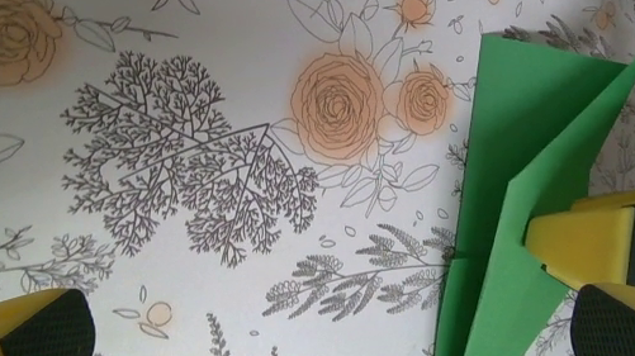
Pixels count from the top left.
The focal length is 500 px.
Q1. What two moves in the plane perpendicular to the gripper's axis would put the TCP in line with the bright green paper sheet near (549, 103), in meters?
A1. right: 0.109, down: 0.022

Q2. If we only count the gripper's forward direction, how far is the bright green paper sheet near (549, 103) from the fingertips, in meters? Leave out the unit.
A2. 0.152

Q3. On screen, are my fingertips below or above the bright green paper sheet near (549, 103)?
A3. below

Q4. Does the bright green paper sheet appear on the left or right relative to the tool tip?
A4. right

